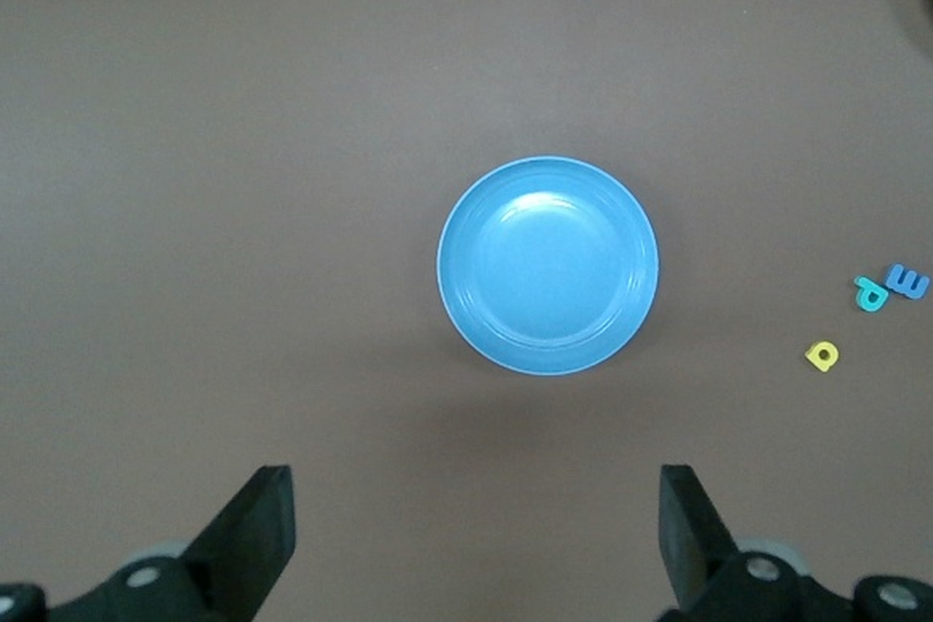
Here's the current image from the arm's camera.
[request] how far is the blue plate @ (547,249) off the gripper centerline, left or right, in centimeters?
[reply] Roughly 3.7cm right for the blue plate @ (547,249).
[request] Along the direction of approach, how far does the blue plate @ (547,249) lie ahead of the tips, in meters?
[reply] I'd say 0.412m.
